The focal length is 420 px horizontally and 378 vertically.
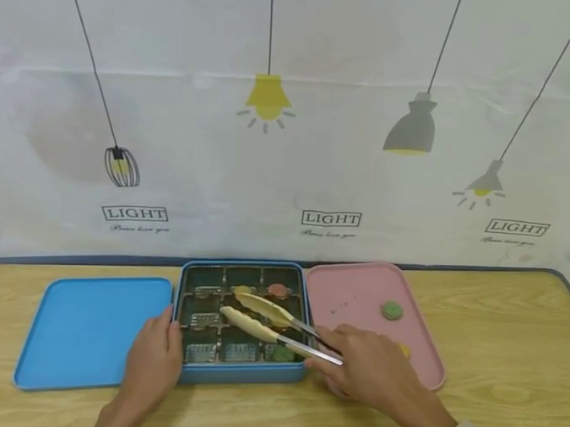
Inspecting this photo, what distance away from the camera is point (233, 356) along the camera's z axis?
57.3 centimetres

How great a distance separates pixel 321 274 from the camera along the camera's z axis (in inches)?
27.31

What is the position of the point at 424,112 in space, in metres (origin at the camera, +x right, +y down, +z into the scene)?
(0.172, -0.137, 0.526)

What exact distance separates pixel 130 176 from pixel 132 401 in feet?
1.034

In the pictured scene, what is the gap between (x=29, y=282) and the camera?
0.658 m

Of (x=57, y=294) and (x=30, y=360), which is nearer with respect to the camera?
(x=30, y=360)

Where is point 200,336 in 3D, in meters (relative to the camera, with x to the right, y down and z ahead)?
(-0.113, 0.183, 0.561)

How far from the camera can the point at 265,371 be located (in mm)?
546

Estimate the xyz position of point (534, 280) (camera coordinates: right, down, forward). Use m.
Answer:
(0.430, 0.129, 0.721)

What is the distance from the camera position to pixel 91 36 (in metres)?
0.451

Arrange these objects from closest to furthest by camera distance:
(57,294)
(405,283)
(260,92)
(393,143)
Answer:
1. (260,92)
2. (393,143)
3. (57,294)
4. (405,283)

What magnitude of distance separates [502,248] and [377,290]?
22.2 cm

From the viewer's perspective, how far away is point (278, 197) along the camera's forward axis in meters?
0.620

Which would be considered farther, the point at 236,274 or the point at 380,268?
the point at 380,268

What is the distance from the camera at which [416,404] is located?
1.355ft

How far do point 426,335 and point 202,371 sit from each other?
32.7 centimetres

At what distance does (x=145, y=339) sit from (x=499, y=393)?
1.577ft

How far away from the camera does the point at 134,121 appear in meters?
0.527

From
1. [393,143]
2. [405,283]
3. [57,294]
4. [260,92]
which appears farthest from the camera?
[405,283]

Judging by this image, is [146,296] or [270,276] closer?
[146,296]

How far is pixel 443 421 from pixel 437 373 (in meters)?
0.178

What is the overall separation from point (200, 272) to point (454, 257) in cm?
42.0

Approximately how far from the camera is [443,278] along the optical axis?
2.349ft
